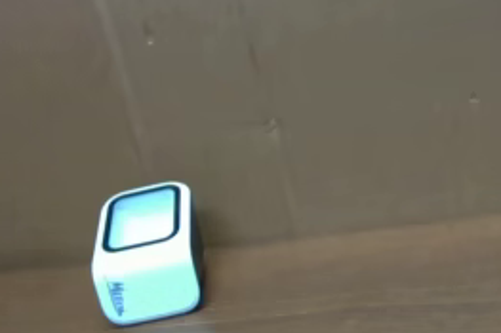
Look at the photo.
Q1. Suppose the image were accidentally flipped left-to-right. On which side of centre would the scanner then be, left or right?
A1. right

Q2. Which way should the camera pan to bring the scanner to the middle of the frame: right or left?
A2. left

